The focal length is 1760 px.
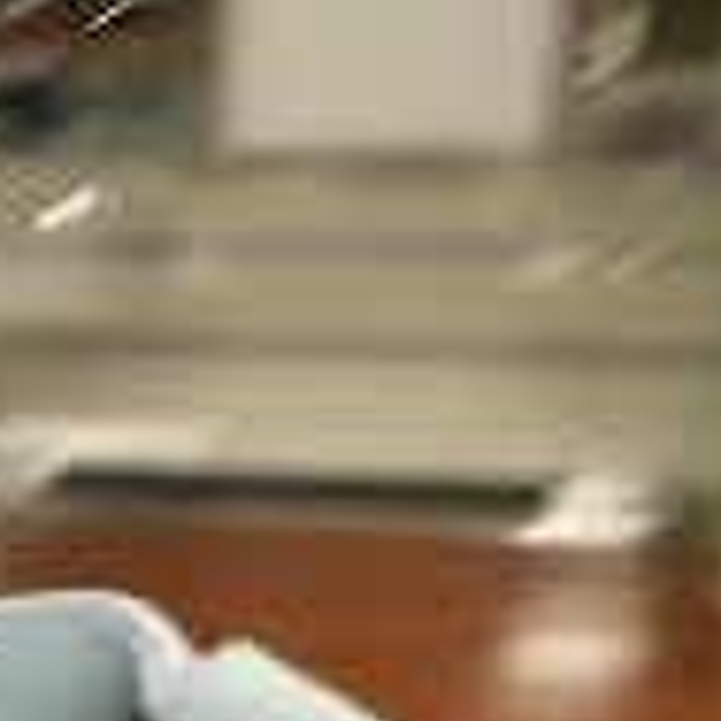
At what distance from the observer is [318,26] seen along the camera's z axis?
2.234 meters

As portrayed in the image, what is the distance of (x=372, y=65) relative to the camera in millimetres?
2246

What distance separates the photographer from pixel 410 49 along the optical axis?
88.06 inches

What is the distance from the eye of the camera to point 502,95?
7.382 feet

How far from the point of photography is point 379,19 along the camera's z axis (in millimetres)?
2225

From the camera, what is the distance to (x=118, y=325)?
6.157ft
